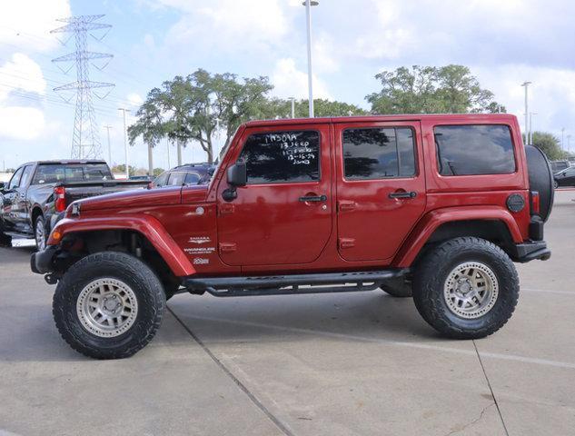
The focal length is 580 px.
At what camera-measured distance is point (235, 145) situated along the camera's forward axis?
5164 mm

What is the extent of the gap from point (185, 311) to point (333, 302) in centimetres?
174

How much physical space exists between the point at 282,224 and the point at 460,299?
1.76 m

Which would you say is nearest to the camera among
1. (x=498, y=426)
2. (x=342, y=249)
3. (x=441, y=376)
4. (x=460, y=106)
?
(x=498, y=426)

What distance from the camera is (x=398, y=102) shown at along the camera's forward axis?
39.6 m

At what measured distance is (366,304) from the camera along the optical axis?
22.1 feet

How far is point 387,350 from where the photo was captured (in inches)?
199

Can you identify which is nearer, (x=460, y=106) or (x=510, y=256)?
(x=510, y=256)

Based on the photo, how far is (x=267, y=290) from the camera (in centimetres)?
516

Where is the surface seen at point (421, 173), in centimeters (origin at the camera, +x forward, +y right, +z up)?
(518, 120, 40)

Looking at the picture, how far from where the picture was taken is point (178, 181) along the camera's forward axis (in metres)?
14.4

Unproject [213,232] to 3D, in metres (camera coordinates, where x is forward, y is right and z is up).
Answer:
(5.07, -0.65, -0.13)

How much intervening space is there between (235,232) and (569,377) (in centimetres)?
286

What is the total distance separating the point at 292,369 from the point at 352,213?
144 centimetres

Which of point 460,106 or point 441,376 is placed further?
point 460,106

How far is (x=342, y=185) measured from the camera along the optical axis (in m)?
5.11

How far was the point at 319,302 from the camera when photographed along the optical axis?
693 centimetres

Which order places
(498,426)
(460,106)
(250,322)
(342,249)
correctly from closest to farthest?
1. (498,426)
2. (342,249)
3. (250,322)
4. (460,106)

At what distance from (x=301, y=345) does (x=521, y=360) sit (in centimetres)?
187

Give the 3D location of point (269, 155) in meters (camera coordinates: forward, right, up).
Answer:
(5.17, -0.16, 0.56)

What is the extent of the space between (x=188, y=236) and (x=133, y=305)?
0.75 meters

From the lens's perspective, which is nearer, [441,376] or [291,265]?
[441,376]

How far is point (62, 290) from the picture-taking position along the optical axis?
493cm
